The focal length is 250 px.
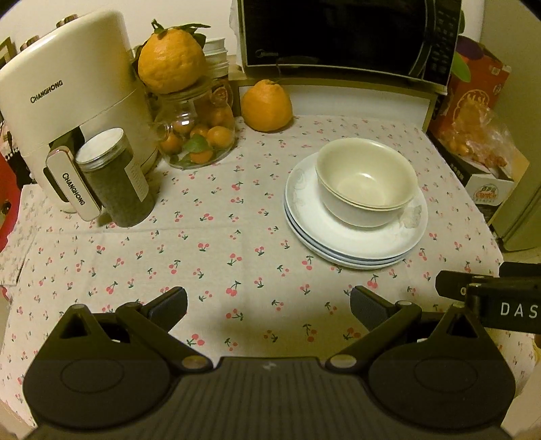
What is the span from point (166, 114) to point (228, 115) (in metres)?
0.10

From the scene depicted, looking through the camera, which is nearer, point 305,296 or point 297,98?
point 305,296

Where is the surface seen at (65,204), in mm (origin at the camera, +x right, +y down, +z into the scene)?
(-326, -42, 307)

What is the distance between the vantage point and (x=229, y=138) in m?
0.38

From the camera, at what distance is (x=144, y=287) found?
253 millimetres

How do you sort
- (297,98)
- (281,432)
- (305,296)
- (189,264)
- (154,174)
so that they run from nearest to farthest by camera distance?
(281,432), (305,296), (189,264), (154,174), (297,98)

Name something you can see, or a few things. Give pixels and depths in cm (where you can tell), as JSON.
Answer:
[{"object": "dark jar", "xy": [115, 176], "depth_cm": 25.1}, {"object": "large orange", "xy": [267, 107], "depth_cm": 39.1}, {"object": "white Changhong appliance", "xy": [68, 102]}, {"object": "microwave", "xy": [345, 37], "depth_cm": 33.1}, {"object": "cherry-print tablecloth", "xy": [203, 257], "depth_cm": 27.6}]

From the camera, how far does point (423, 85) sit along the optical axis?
447 millimetres

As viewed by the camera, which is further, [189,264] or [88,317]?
[189,264]

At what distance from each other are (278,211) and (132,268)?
195 mm

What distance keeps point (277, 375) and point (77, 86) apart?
35.3 centimetres

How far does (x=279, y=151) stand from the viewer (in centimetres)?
39.8

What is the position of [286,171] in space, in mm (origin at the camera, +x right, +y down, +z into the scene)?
(26, -88, 367)

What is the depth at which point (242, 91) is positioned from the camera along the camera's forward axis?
1.514ft

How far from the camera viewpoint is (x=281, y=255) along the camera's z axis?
277 millimetres

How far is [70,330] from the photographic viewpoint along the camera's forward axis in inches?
2.55

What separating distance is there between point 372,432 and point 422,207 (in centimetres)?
28.5

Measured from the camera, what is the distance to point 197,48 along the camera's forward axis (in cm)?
26.0
